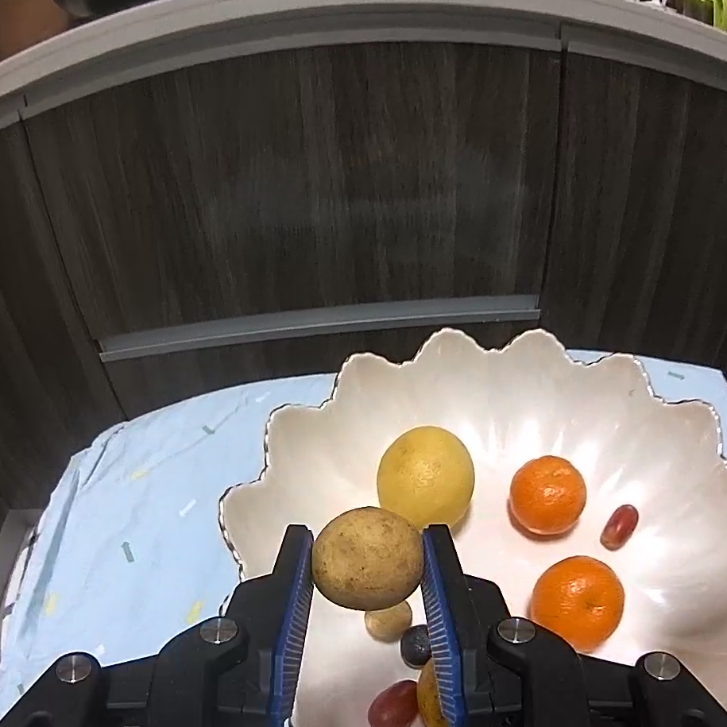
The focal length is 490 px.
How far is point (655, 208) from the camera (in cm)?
49.4
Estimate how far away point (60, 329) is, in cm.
54.9
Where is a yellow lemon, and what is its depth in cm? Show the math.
Position in the image: (425, 474)
Opposite edges: (377, 477), (474, 477)
Size in pixels = 474 - 377 = 97 px
Actual size ≈ 5.1 cm
Depth = focal length × actual size / size in pixels = 490 × 5.1 / 97 = 25.8 cm
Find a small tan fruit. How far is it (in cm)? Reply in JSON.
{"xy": [388, 623], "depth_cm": 21.7}
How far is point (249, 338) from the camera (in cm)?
58.2
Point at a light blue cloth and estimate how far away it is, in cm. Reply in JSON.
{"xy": [150, 511], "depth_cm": 29.6}
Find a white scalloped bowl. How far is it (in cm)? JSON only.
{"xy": [674, 431], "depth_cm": 25.6}
